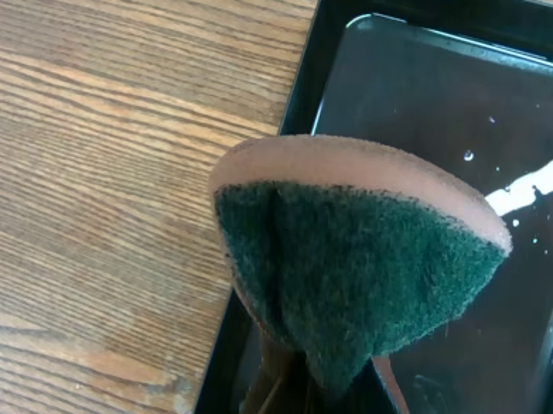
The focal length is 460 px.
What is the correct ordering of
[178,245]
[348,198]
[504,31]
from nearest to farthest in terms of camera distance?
1. [348,198]
2. [504,31]
3. [178,245]

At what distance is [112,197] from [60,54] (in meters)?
0.099

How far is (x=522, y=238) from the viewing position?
24.3cm

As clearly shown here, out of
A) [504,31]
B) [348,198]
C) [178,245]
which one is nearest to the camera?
[348,198]

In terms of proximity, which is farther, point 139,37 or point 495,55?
point 139,37

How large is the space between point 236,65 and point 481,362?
0.741 ft

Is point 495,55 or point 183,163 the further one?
point 183,163

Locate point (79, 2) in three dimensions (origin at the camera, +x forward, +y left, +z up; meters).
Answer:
(0.310, 0.125, 0.131)

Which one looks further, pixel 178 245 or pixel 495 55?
pixel 178 245

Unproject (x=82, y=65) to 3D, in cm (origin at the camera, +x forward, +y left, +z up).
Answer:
(30.7, 12.2, 9.0)

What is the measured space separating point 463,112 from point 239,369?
198mm

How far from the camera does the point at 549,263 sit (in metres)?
0.239

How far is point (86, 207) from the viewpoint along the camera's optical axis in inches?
11.86

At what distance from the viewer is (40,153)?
31.0 centimetres

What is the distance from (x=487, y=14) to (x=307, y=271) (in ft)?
0.720

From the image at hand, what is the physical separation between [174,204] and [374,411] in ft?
0.780

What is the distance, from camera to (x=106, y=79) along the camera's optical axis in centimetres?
30.3

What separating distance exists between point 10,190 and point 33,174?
1.8cm

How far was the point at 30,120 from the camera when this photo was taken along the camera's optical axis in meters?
0.313

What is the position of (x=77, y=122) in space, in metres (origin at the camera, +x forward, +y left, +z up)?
(0.306, 0.124, 0.053)

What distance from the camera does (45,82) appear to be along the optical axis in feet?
1.024

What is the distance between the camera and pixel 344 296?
77 millimetres

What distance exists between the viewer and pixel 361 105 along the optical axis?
0.872 ft
